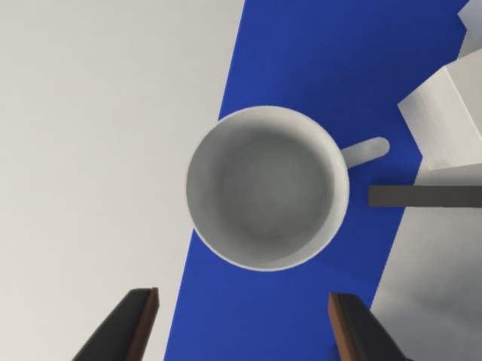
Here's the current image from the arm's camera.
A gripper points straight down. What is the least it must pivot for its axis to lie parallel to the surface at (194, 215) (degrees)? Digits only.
3

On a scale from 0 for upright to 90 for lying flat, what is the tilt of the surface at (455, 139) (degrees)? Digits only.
0

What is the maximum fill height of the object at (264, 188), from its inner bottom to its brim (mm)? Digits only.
71

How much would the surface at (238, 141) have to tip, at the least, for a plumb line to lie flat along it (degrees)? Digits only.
6

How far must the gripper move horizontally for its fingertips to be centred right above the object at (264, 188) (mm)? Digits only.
32

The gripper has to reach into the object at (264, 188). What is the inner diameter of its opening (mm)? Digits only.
78

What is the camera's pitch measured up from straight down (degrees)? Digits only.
8

